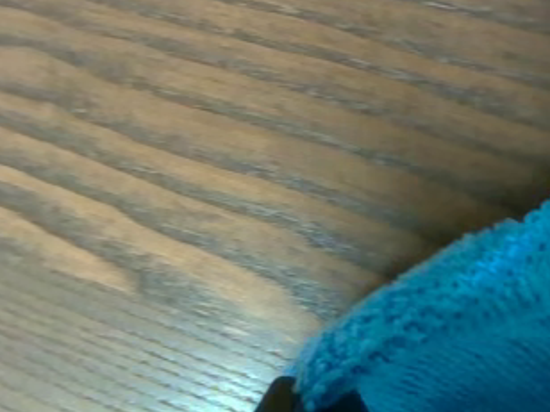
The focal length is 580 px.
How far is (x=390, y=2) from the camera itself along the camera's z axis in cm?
14.0

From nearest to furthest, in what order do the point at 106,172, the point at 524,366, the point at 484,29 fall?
the point at 524,366 < the point at 484,29 < the point at 106,172

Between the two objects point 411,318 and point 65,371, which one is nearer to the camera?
point 411,318

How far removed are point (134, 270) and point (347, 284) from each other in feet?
0.177

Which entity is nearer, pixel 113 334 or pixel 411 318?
pixel 411 318

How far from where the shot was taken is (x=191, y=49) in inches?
5.97

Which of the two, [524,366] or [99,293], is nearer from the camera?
[524,366]

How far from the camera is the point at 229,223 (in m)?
0.143

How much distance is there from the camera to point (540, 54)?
12.9 centimetres

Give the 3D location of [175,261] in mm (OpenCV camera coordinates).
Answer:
(-24, 14, 146)

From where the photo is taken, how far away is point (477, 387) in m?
0.114

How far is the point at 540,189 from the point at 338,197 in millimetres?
45

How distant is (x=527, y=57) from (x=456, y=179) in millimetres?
33

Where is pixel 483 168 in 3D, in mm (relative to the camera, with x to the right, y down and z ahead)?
(47, -9, 129)

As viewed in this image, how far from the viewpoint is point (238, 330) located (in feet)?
0.457

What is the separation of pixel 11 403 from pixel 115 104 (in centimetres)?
8.2

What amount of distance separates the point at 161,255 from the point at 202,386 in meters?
0.033

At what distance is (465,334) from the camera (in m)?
0.114

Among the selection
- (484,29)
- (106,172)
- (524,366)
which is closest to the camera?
(524,366)

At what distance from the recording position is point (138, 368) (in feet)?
0.476

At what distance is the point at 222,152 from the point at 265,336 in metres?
0.046

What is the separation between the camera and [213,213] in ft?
0.475

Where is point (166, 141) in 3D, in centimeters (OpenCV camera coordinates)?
(-2.7, -1.7, 15.0)
